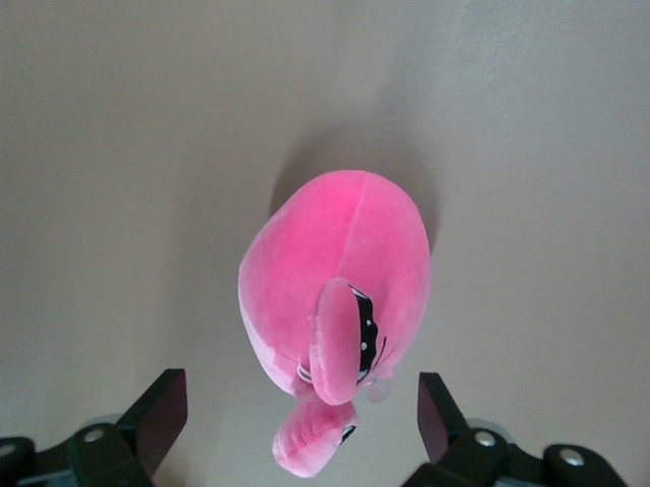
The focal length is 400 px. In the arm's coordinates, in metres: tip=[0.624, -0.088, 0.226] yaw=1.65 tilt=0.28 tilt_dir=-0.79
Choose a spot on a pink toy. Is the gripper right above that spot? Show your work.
Pink toy: at (334, 274)
Where the gripper would land: (317, 364)
Error right in the image ≈ -0.003 m
Error up in the image ≈ 0.025 m
Image right, in the arm's axes = (cos(yaw), sin(yaw)) = (cos(1.65), sin(1.65)) = (-0.079, 0.997)
Image up, in the arm's axes = (-sin(yaw), cos(yaw)) = (-0.997, -0.079)
Move = error right × image right + error up × image up = -0.003 × (-0.079, 0.997) + 0.025 × (-0.997, -0.079) = (-0.025, -0.005) m
Target = tip + move = (0.624, -0.088) + (-0.025, -0.005) = (0.599, -0.093) m
Length of the move = √((-0.025)² + (-0.005)²) = 0.025 m
Lined up (within 0.02 m)? 0.025 ≥ 0.02, so no
